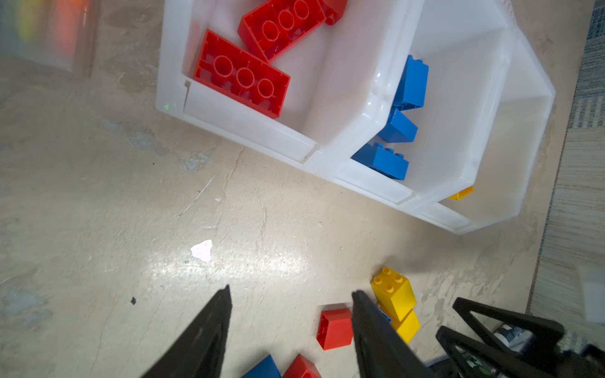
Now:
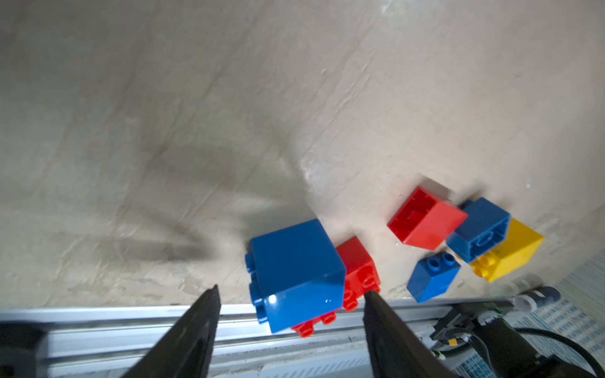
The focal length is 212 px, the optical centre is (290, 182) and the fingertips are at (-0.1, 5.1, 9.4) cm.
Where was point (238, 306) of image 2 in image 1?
out of view
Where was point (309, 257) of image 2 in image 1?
out of view
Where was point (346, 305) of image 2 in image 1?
out of view
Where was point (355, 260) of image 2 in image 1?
[299, 373]
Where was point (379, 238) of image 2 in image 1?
[316, 347]
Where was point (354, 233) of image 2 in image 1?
[297, 352]
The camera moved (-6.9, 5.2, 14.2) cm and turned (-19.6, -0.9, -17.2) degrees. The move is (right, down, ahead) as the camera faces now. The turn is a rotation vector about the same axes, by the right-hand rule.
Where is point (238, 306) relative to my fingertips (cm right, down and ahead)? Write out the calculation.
Same point in image 1: out of view, so can't triangulate
Depth ≈ 13.9 cm
Right of the camera ≈ -3.4 cm
Down from the camera ≈ 7.6 cm
Offset = (right, down, depth) − fingertips = (-3.4, 7.6, 13.9) − (-0.1, 5.1, 9.4) = (-3.3, 2.5, 4.5) cm
Would closing now pinch that exact spot? no
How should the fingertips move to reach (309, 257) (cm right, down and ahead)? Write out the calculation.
Same point in image 1: out of view, so can't triangulate
Depth ≈ 10.1 cm
Right of the camera ≈ 0.9 cm
Down from the camera ≈ 3.4 cm
Offset = (right, down, depth) − fingertips = (0.9, 3.4, 10.1) − (-0.1, 5.1, 9.4) = (1.0, -1.7, 0.7) cm
Would closing now pinch that exact spot? maybe
